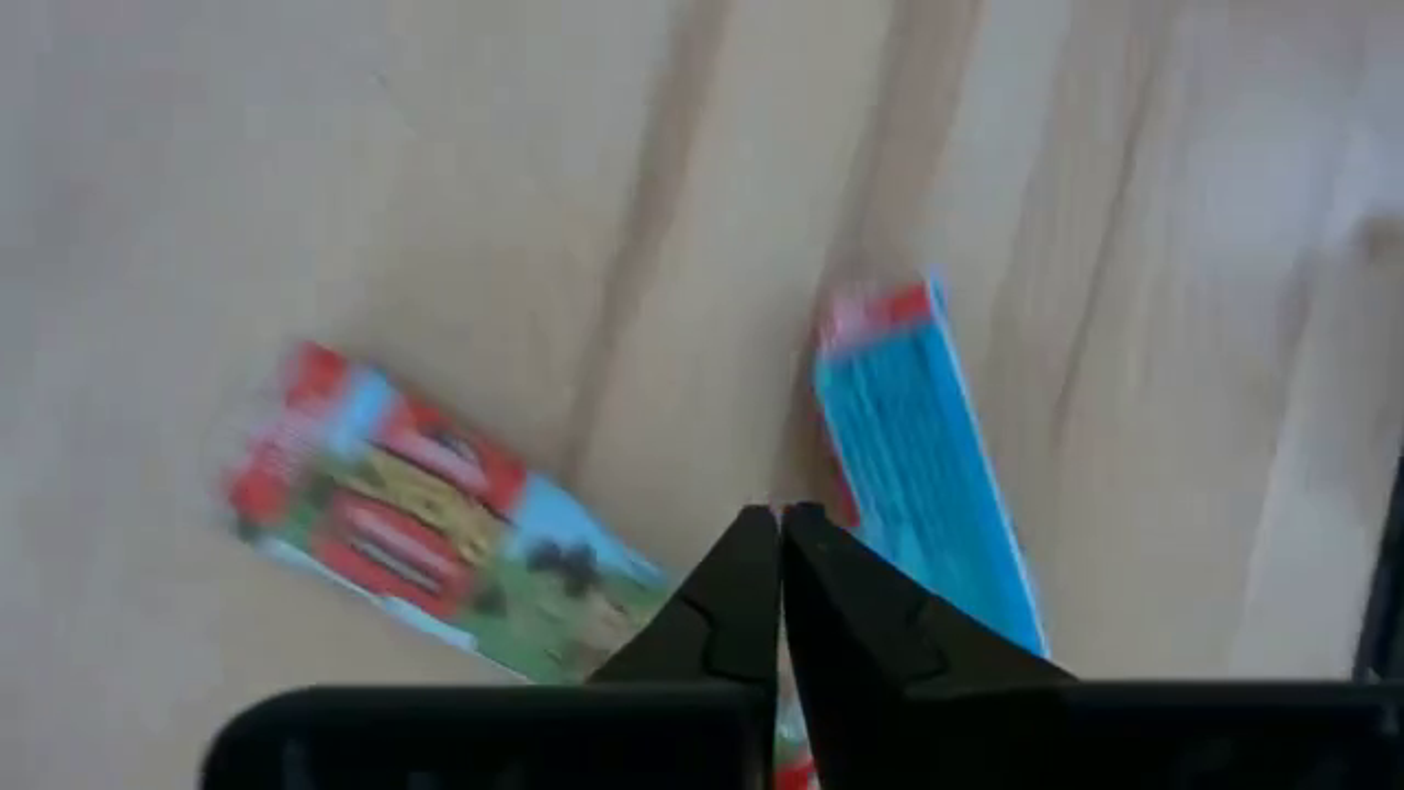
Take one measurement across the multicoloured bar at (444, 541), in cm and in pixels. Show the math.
Real size ≈ 4.1 cm
Endpoints: (402, 618), (498, 443)
Size in the image = √((498 − 402)² + (618 − 443)²) = 200 px
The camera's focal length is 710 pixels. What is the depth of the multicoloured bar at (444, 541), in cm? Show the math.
Distance = focal length × real size ÷ size in the image = 710 × 4.1 ÷ 200 = 14.6 cm
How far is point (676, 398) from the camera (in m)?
0.168
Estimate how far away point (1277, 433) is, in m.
0.209
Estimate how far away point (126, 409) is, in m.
0.142
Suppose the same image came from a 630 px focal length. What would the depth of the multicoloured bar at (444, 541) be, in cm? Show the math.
Distance = focal length × real size ÷ size in the image = 630 × 4.1 ÷ 200 = 12.9 cm
